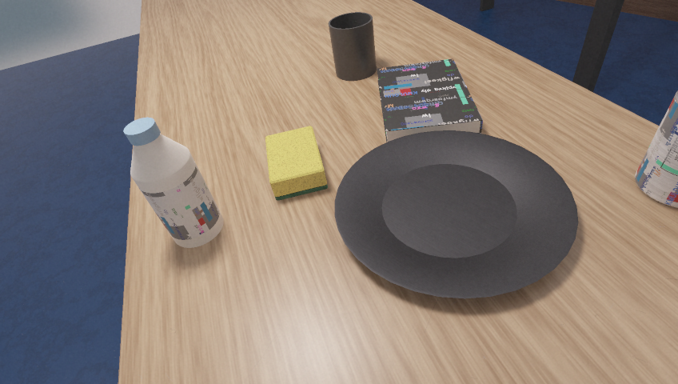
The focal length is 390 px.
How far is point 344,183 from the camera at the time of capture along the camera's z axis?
1.559ft

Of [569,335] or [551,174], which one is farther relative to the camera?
[551,174]

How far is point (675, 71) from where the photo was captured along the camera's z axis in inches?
86.19

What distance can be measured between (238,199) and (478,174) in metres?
0.307

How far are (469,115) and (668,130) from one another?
0.216 m

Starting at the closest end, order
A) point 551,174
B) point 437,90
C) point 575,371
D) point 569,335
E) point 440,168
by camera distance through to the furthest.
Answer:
1. point 575,371
2. point 569,335
3. point 551,174
4. point 440,168
5. point 437,90

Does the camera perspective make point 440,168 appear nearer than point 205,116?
Yes

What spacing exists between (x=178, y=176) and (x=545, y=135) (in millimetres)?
460

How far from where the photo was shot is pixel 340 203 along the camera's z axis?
452 mm

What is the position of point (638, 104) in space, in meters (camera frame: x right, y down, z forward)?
(1.568, -0.458, 2.020)

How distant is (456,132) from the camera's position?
51.8 cm

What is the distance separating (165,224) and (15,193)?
2.455m

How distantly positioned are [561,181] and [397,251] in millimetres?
201

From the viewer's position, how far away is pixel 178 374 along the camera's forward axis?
1.137 feet

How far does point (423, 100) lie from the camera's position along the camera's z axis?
1.896ft

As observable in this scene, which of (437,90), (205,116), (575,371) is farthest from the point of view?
(205,116)

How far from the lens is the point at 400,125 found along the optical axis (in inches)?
21.23

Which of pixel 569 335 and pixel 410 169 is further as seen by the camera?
pixel 410 169

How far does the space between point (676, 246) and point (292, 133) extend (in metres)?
0.448

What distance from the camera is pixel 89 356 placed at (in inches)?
55.21

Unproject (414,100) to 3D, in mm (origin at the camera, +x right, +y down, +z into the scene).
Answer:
(114, -138, 581)

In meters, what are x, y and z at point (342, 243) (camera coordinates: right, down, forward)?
(0.004, 0.057, 0.429)

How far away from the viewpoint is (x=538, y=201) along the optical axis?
42.0 cm
